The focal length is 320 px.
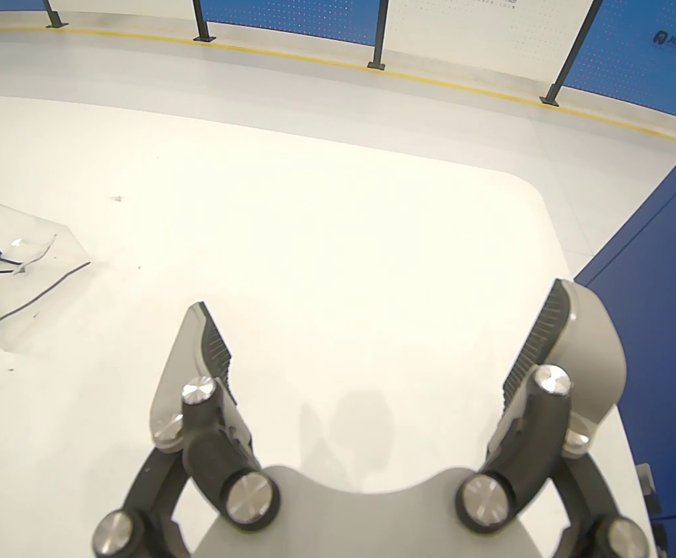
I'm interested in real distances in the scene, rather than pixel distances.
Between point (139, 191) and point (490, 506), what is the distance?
39.9cm

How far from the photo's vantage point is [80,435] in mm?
196

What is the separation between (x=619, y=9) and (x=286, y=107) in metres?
2.393

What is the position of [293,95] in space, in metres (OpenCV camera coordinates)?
(-0.281, -1.225, 2.104)

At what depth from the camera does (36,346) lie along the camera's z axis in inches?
9.09

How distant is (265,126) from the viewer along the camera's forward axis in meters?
1.830

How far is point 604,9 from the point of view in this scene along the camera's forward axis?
6.200ft

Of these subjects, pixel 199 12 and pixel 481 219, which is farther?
pixel 199 12

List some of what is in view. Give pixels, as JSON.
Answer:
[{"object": "zip ties", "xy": [36, 293]}, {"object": "small clear plastic sheet", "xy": [56, 239]}]

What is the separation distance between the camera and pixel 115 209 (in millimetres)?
326

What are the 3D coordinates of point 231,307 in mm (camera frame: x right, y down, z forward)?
(-83, 22, 261)

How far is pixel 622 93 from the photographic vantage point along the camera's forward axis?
2.230 m

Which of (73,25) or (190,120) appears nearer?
(190,120)

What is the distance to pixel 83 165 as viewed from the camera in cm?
37.0

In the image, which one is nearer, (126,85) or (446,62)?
(126,85)

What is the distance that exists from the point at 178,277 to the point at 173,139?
9.12 inches

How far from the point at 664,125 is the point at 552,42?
1249 millimetres

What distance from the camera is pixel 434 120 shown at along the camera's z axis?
6.670 feet
